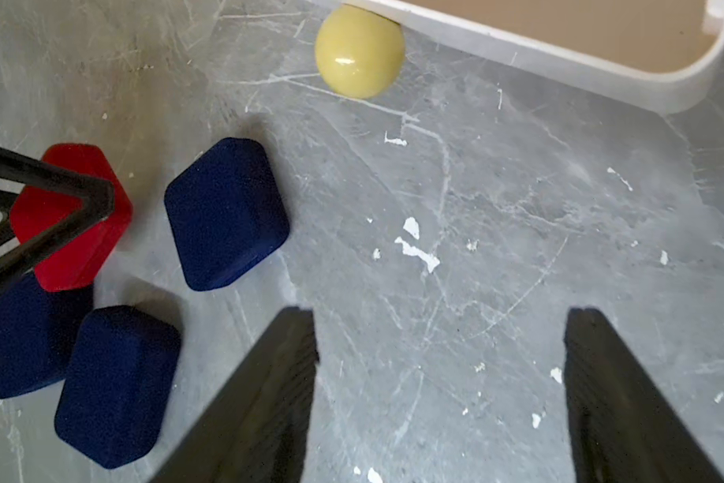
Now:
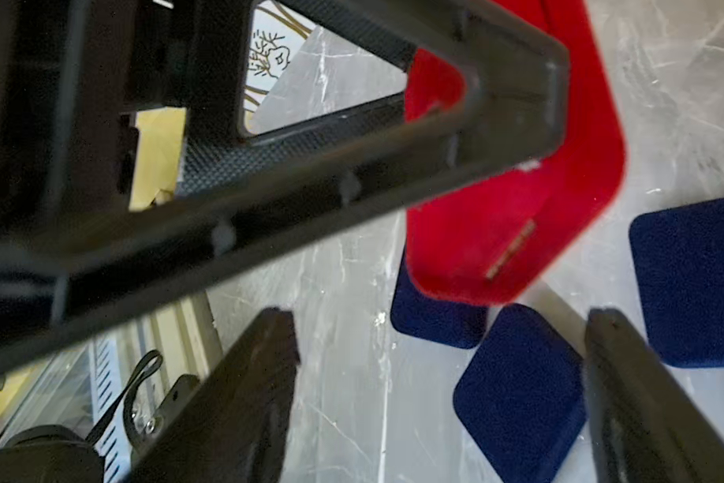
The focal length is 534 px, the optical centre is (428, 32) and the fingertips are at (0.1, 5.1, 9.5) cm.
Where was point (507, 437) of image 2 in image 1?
[97, 427]
